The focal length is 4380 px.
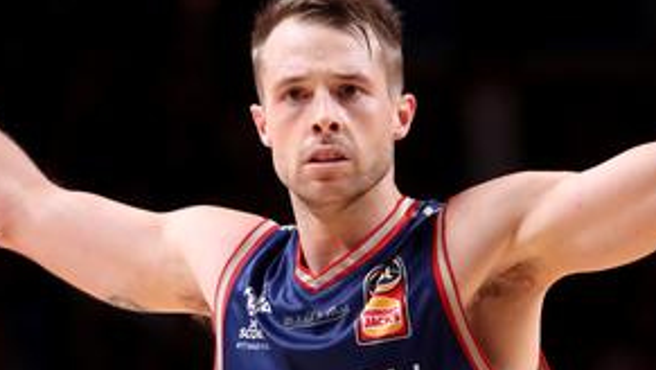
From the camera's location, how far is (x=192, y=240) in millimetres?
10170

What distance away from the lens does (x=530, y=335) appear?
30.6 feet

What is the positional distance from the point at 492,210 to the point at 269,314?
609 millimetres

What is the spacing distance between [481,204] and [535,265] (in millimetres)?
218

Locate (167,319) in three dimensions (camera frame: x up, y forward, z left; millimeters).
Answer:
(-715, 23364, 853)

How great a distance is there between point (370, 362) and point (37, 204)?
1519mm

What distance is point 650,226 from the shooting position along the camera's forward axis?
28.5 ft

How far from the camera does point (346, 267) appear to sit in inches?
375

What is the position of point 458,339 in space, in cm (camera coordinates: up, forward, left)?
(-32, 913, -27)

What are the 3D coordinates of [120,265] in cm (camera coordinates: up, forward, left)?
(-19, 1031, 49)

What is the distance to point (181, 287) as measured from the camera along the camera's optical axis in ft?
33.5

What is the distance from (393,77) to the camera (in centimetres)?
973

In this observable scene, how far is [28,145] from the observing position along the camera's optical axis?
80.7 feet

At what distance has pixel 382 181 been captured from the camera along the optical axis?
9609 millimetres

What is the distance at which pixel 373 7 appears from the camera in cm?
976
